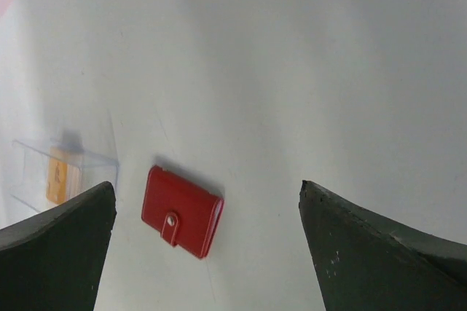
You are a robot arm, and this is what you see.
Q1. Is the red folding card holder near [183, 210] positioned to the left or right of the gripper in this frame?
A1. left

Q2. How far must I push the gripper forward so the fingertips line up with the red folding card holder? No need to be exact. Write numbers in words.
A2. ninety-two millimetres

